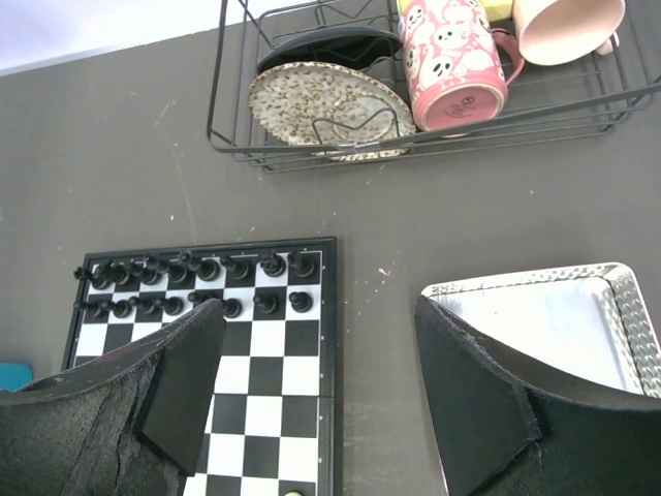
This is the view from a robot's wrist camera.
### What's the range from the camera to the pink mug (metres)?
0.343

### On which side, left or right, of the fingers is the speckled plate at [296, 98]?
left

### Check the distance from my fingertips to the board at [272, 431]. Give it in metres.
0.273

### What's the left-right separation from the fingertips to the pink mug (metres)? Positive means left.
-0.112

### Tell me whether the jaws would still fall short of the speckled plate at [296, 98] once pushed 0.5 m along their axis. True or false?
False

